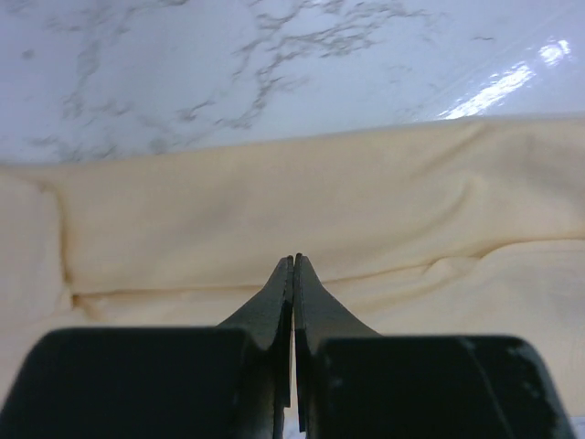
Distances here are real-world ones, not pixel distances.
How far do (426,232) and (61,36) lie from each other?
0.265 m

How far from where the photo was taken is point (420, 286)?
0.866ft

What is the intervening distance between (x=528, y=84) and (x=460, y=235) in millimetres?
100

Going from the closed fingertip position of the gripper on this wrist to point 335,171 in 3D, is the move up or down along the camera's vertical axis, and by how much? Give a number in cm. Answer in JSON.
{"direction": "up", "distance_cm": 5.0}

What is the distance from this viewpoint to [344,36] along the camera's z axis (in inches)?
8.10

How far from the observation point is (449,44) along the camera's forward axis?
0.667 feet

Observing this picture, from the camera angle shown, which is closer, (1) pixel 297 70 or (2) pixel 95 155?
(1) pixel 297 70

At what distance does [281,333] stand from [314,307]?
1.9 cm

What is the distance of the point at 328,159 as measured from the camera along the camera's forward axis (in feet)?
0.739

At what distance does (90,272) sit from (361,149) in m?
0.220

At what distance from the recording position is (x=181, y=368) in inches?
1.26

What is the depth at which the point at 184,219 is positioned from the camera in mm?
247

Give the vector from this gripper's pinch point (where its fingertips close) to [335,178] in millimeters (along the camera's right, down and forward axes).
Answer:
(26, -46, 81)

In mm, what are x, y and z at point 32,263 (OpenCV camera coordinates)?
(-202, 33, 269)

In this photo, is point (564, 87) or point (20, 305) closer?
point (564, 87)

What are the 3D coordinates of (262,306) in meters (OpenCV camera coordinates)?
(-0.009, 0.022, 0.093)

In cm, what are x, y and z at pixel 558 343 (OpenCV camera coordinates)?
(20.4, 9.6, 27.7)

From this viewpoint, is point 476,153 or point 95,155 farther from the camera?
point 95,155

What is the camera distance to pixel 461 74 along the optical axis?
0.209 meters

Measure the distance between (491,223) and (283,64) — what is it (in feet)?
0.556

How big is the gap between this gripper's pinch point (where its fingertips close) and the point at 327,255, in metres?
0.109

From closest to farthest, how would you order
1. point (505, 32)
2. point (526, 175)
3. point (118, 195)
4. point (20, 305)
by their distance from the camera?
point (505, 32)
point (526, 175)
point (118, 195)
point (20, 305)

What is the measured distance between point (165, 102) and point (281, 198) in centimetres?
9.7

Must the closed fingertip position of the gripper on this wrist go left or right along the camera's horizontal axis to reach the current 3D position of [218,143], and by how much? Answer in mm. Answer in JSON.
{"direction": "left", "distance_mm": 50}

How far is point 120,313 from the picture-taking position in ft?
0.936

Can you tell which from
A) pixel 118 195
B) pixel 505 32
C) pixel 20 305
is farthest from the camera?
pixel 20 305

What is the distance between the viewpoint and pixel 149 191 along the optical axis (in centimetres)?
24.1
